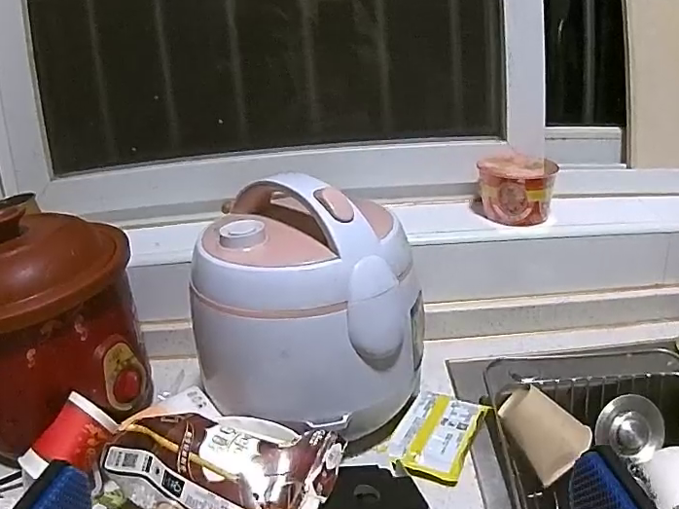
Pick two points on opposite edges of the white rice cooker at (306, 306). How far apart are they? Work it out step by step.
Actual size ~ 19.1 cm
Endpoints: (192, 306), (422, 306)
Size in the image = 422 - 192 = 230 px
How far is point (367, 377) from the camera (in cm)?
47.5
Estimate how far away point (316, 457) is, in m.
0.417
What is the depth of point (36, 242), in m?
0.489
